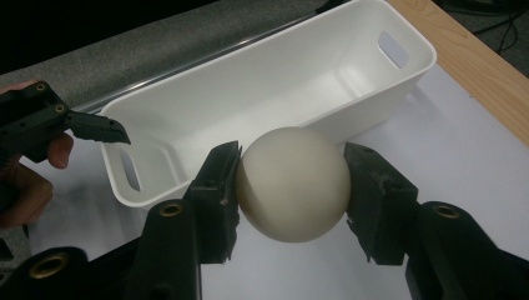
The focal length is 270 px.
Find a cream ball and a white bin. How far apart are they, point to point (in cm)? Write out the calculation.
Cream ball: pixel (293, 201), depth ≈ 8.3 cm
White bin: pixel (275, 81), depth ≈ 30.2 cm
Gap in the image plane ≈ 9.1 cm
Depth gap = 30.2 − 8.3 = 21.9 cm
Distance = √(gap in the image plane² + depth gap²) = √(9.1² + 21.9²) = 23.7 cm
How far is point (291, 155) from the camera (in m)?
0.089
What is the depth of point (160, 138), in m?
0.288
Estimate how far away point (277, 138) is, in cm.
9.5
